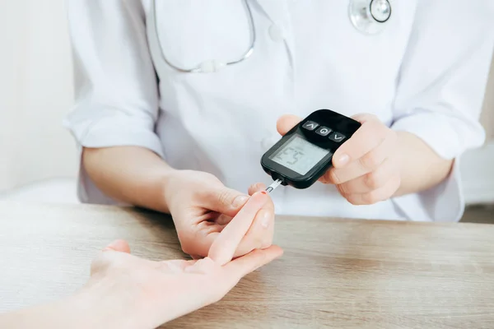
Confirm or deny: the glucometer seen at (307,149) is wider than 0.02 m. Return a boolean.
true
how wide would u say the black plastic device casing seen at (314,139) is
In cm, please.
4.9 cm
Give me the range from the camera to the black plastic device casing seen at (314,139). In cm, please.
73.4 cm
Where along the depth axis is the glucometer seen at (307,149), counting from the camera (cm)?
72.8 cm
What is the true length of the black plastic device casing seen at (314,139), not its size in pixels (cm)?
8.8 cm
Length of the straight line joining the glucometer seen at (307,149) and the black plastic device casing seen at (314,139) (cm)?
1.3 cm
